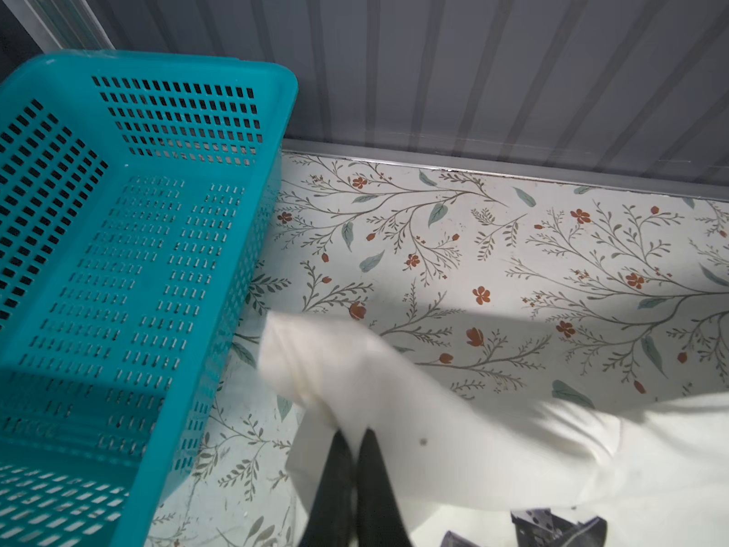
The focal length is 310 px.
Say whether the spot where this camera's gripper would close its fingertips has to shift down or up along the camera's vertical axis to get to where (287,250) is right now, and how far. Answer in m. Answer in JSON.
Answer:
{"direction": "up", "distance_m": 0.073}

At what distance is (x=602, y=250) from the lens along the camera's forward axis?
1.029 feet

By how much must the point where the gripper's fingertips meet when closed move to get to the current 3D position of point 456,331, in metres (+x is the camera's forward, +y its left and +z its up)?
(0.181, -0.085, 0.003)

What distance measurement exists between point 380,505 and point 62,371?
1.044 feet

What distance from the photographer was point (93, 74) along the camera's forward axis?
0.940 feet

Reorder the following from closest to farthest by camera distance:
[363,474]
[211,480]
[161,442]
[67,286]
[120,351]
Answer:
1. [363,474]
2. [161,442]
3. [211,480]
4. [120,351]
5. [67,286]

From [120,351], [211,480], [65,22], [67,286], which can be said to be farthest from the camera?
[65,22]

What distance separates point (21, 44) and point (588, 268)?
0.592 m

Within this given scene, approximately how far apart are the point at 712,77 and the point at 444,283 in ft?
0.967

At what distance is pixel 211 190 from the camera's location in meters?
0.339

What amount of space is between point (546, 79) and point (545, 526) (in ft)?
1.176

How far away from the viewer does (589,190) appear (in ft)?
1.140

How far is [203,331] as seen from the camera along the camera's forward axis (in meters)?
0.161

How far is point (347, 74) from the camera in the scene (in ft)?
1.097

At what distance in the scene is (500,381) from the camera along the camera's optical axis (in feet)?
0.843

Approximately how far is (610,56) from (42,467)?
564mm

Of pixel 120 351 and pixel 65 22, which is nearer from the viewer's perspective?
pixel 120 351

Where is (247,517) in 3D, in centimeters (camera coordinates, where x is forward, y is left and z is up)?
(21.2, 8.3, -16.0)

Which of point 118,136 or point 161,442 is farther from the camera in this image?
point 118,136

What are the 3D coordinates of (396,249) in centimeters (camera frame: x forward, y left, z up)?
(31.2, -3.2, 2.3)

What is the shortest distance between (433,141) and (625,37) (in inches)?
7.22

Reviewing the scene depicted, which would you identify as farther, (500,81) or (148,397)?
(500,81)

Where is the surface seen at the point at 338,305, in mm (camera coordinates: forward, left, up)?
(284, 24, -28)

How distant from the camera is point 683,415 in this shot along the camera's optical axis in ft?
0.655

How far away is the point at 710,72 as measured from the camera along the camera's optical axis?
287 mm

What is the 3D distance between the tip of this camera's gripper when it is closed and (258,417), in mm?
176

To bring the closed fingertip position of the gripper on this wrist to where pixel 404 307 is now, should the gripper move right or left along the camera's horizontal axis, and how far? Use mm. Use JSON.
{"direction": "right", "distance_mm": 41}
